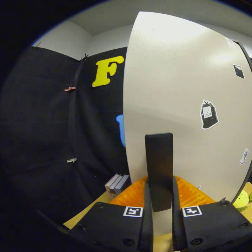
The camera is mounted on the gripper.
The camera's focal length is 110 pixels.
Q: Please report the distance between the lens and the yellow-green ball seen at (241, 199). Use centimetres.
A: I'd estimate 23.7 centimetres.
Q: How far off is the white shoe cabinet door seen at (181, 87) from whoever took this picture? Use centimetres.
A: 12.3 centimetres.
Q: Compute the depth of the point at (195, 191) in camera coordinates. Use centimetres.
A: The point at (195, 191) sits about 7.6 centimetres away.
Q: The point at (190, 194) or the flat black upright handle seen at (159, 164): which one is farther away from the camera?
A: the flat black upright handle seen at (159, 164)
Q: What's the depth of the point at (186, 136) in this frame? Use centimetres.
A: Estimated at 12.5 centimetres.
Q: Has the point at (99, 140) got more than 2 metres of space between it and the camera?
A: no
